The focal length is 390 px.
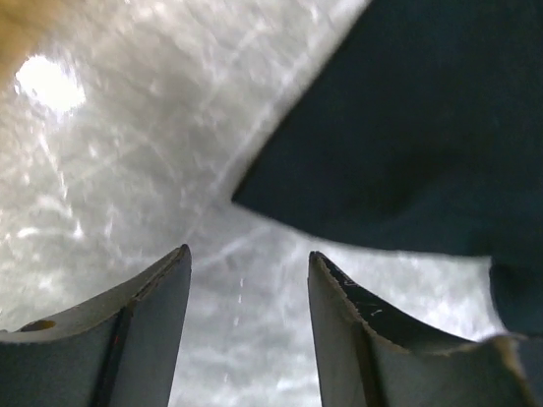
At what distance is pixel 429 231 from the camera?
0.206 m

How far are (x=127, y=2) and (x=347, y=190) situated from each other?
0.119 m

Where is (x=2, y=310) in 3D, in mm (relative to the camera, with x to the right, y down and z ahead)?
(-119, 47, 165)

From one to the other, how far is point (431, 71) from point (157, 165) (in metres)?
0.126

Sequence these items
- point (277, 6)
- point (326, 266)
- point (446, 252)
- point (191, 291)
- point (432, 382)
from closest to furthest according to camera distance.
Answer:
point (432, 382), point (326, 266), point (277, 6), point (191, 291), point (446, 252)

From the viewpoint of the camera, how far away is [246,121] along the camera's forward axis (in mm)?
159

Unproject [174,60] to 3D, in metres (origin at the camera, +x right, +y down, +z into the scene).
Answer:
(-0.036, -0.052, 0.141)

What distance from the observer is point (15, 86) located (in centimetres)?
13.0

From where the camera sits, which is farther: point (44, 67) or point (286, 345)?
point (286, 345)

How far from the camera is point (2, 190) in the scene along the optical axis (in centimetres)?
14.3

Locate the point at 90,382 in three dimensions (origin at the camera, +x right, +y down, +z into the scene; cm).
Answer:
(-3.1, 3.1, 6.5)

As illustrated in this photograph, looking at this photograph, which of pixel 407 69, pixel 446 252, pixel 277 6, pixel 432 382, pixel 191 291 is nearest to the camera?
pixel 432 382

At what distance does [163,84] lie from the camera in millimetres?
144

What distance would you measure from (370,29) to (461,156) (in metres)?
0.077

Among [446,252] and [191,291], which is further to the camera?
[446,252]

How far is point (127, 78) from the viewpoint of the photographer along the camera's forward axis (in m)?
0.139

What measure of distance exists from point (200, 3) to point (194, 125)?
0.044m

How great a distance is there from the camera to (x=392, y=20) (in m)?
0.158

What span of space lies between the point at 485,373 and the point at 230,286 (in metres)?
0.166

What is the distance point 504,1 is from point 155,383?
199 mm

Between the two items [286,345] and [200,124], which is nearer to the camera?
[200,124]

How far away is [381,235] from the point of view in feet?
0.668

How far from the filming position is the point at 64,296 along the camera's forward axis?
17.1 cm
